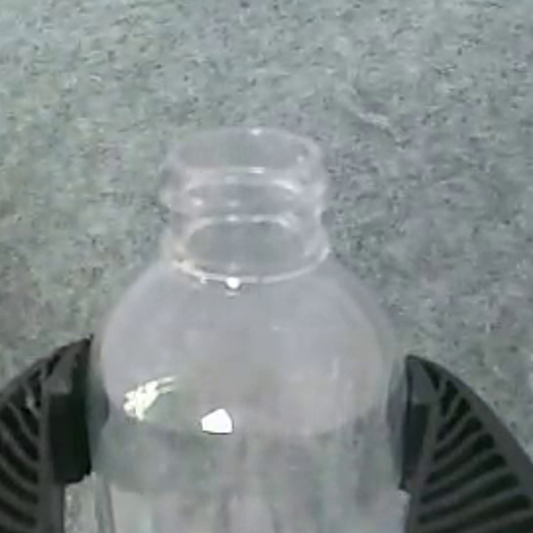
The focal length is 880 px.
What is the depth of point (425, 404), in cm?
12.4
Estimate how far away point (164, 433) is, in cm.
12.5
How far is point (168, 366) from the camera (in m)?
0.127
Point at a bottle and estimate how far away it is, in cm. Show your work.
Pixel: (246, 408)
Edge pixels: (91, 417), (400, 417)
Size in the image = 400 - 91 = 309 px
Physical size ≈ 4.5 cm
Depth = focal length · physical size / size in the image = 880 · 4.5 / 309 = 12.8 cm
